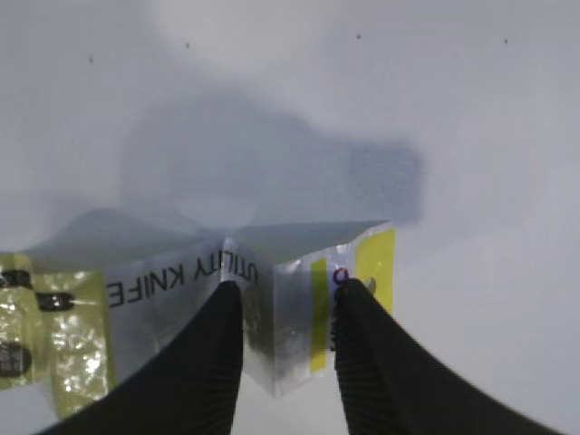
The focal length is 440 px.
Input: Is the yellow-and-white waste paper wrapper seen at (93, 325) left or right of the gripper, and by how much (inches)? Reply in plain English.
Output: Compared with the fingertips, the yellow-and-white waste paper wrapper seen at (93, 325) sits off to the side by 1.8 inches to the left.
